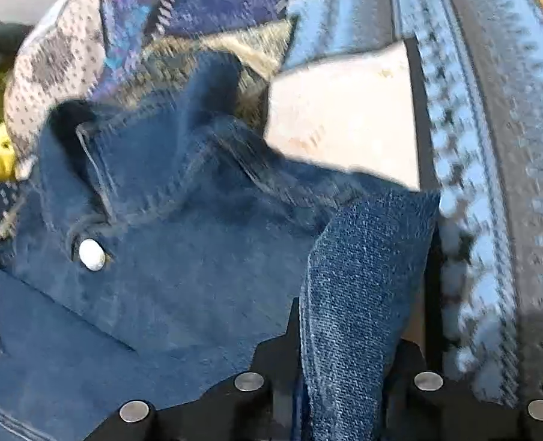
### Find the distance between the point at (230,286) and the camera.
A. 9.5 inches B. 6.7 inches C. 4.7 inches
B

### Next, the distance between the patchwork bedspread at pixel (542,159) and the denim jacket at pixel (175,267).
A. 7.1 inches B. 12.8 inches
A

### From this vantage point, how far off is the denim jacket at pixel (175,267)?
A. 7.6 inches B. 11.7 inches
A

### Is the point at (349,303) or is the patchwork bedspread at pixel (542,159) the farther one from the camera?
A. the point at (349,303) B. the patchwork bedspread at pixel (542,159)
B

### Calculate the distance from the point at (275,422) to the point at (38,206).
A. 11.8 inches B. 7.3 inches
A

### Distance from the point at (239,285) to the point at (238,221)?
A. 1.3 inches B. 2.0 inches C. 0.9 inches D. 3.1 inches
A

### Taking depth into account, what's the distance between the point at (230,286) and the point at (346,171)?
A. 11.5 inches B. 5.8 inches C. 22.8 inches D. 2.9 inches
D

